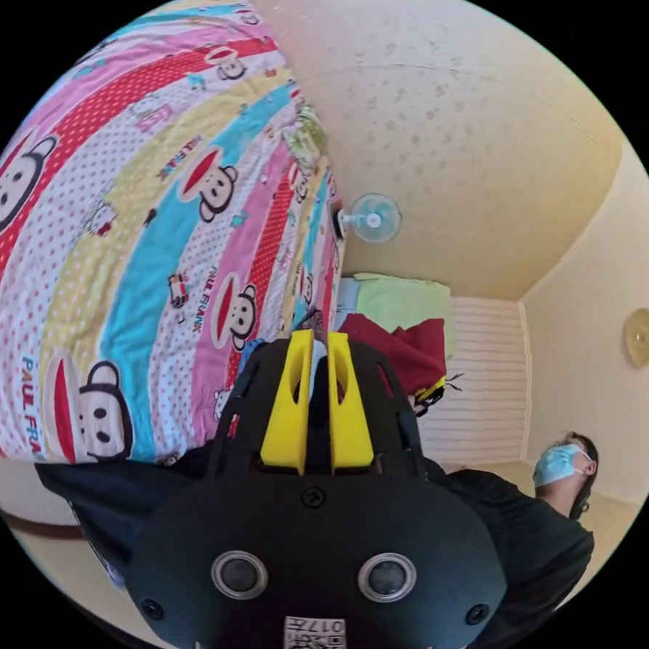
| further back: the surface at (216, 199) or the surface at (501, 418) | the surface at (501, 418) |
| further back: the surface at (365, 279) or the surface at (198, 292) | the surface at (365, 279) |
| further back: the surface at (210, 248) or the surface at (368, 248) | the surface at (368, 248) |
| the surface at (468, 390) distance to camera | 189 cm |
